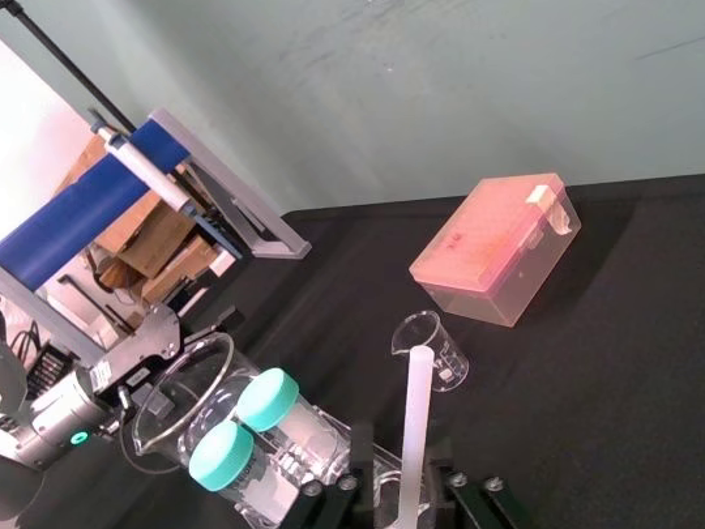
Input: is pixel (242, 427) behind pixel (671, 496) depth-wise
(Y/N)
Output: Y
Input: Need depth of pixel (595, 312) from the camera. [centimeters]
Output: 34 centimetres
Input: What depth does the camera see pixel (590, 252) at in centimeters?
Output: 39 centimetres
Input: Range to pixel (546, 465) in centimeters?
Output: 29 centimetres
